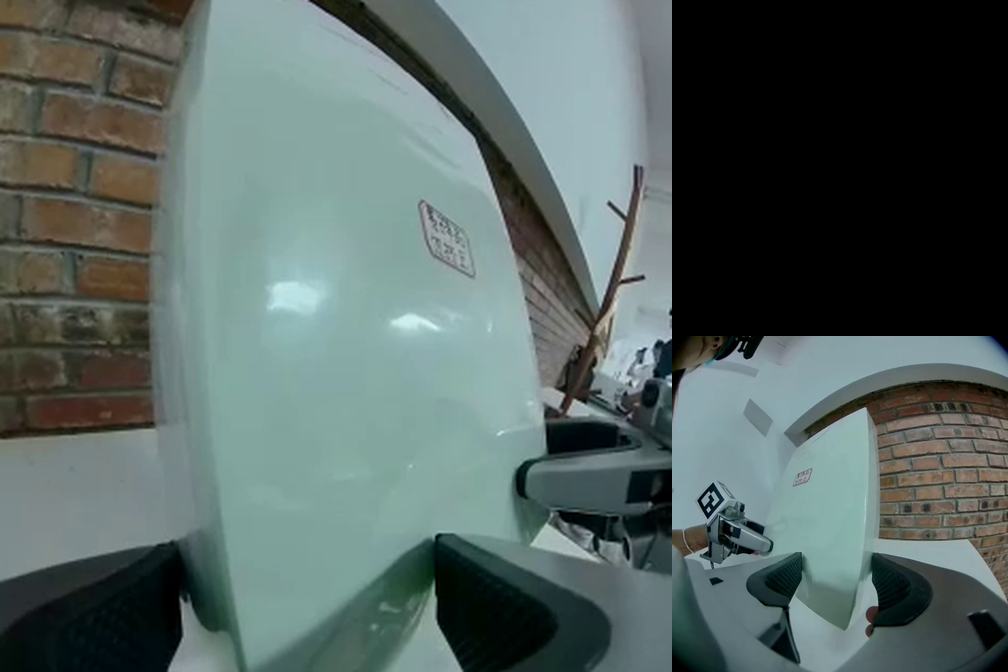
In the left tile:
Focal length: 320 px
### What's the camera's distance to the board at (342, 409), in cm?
7.4 centimeters

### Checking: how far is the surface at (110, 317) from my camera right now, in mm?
334 millimeters

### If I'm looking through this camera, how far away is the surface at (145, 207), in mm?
330 millimeters

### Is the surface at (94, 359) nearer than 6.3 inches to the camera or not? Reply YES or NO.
NO

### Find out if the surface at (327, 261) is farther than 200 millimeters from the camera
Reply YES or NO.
NO

